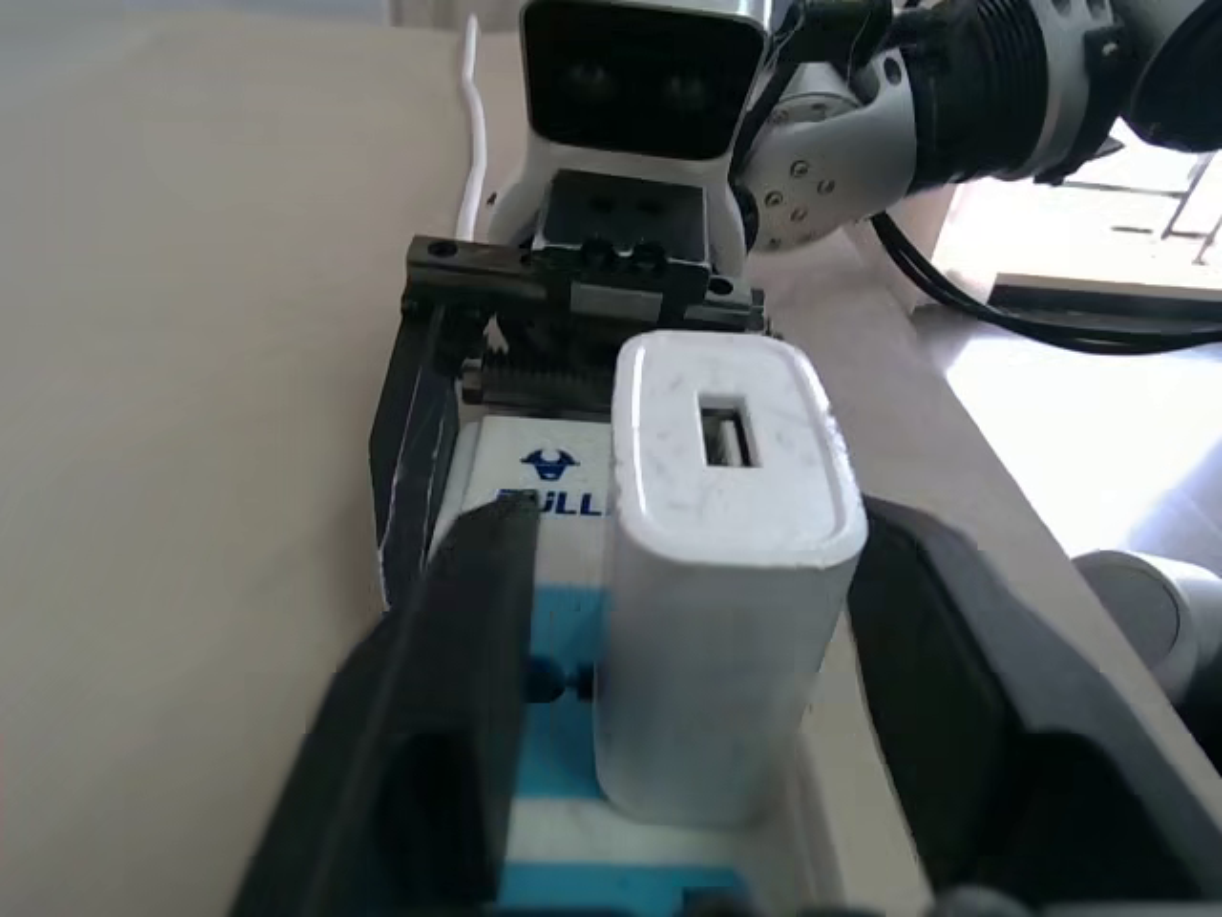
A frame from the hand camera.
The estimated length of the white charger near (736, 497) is 6.4 centimeters.
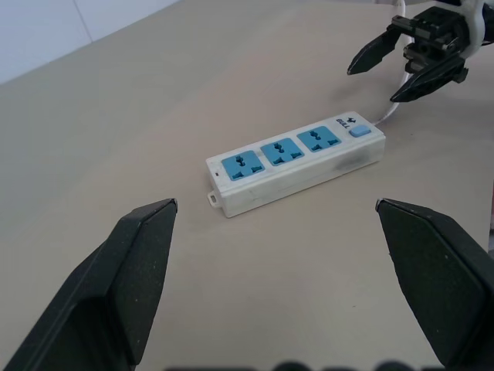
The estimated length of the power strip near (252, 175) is 17.0 centimeters.
